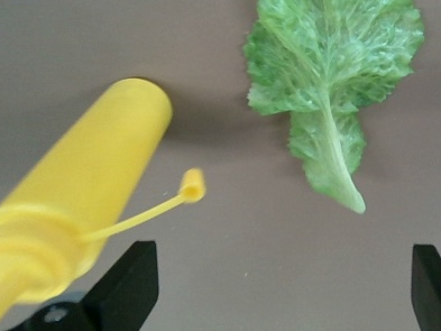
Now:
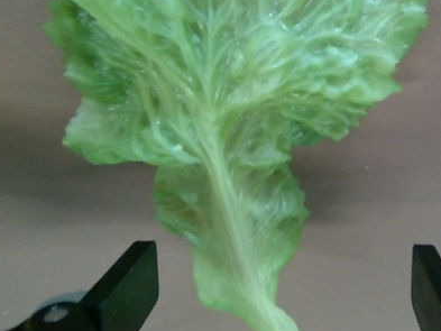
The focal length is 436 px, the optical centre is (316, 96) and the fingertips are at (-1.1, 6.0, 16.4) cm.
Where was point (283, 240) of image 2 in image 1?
[353, 157]
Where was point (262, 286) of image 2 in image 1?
[348, 175]
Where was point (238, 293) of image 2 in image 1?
[336, 178]
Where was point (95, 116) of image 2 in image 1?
[259, 92]
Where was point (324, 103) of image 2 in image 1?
[374, 82]
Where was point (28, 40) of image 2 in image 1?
[229, 55]
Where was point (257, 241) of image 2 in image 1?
[343, 153]
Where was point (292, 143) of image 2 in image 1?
[357, 104]
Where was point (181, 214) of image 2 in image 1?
[304, 141]
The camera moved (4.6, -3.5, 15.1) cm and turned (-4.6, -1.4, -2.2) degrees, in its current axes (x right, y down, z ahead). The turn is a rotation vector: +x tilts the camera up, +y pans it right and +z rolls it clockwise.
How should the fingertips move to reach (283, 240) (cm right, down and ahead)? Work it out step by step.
In image 1: (353, 157)
Lens distortion: small
Without the rotation = (353, 157) rotated by (4.6, 1.4, 2.2) degrees = (362, 123)
Parallax in y = 123 − 240 = -117 px
Pixels from centre = 123 − 96 = 27 px
Depth = (focal length × move down − pixels from centre × move ahead) / parallax = (436 × (-3.5) − 27 × 15.1) / (-117) = (-1526 − 407.7) / (-117) = -1933.7 / (-117) = 16.5 cm
Right of the camera = (x − centre x) × depth / focal length = (283 − 316) × 16.5 / 436 = -1.2 cm
Down from the camera = (y − centre y) × depth / focal length = (240 − 96) × 16.5 / 436 = 5.4 cm
Offset = (right, down, depth) − fingertips = (-1.2, 5.4, 16.5) − (-1.1, 6.0, 16.4) = (-0.1, -0.6, 0.1) cm
Between the fingers? yes
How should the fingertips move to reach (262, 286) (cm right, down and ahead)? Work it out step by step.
In image 1: (348, 175)
Lens distortion: small
Without the rotation = (348, 175) rotated by (4.6, 1.4, 2.2) degrees = (356, 141)
Parallax in y = 141 − 286 = -145 px
Pixels from centre = 141 − 96 = 45 px
Depth = (focal length × move down − pixels from centre × move ahead) / parallax = (436 × (-3.5) − 45 × 15.1) / (-145) = (-1526 − 679.5) / (-145) = -2205.5 / (-145) = 15.2 cm
Right of the camera = (x − centre x) × depth / focal length = (262 − 316) × 15.2 / 436 = -1.9 cm
Down from the camera = (y − centre y) × depth / focal length = (286 − 96) × 15.2 / 436 = 6.6 cm
Offset = (right, down, depth) − fingertips = (-1.9, 6.6, 15.2) − (-1.1, 6.0, 16.4) = (-0.8, 0.6, -1.2) cm
Between the fingers? yes
